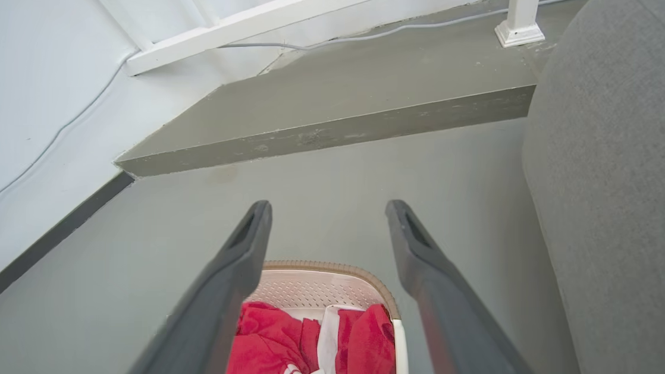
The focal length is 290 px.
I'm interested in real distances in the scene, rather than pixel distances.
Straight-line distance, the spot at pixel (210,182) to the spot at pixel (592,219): 69.4 cm.
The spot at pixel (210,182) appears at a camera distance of 70.8 cm.
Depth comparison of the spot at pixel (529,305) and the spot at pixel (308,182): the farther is the spot at pixel (308,182).
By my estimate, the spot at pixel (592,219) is 21.9 cm from the camera.
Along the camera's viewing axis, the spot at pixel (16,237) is 71.7 cm out.
